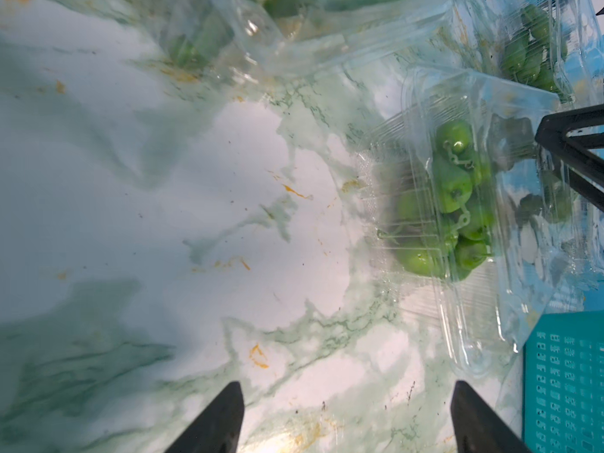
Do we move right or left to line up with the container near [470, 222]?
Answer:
Right.
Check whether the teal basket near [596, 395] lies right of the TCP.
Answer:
Yes.
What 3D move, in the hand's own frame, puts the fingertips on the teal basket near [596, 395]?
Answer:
23.8 cm right, then 16.2 cm down, then 11.5 cm forward.
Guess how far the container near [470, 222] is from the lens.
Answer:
17.3 cm.
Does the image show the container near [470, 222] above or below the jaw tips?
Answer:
Above.
